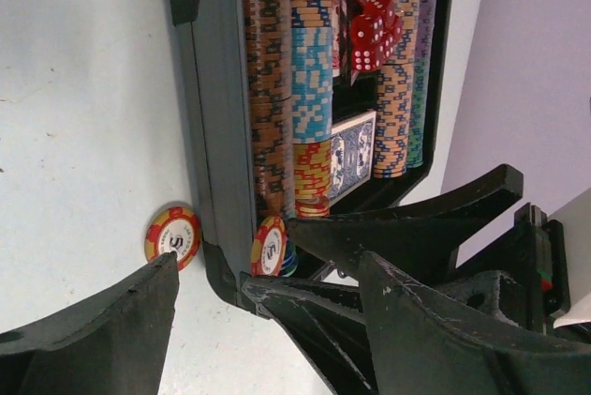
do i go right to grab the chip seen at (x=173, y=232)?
No

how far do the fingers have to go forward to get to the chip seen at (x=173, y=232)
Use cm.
Approximately 5.9 centimeters.

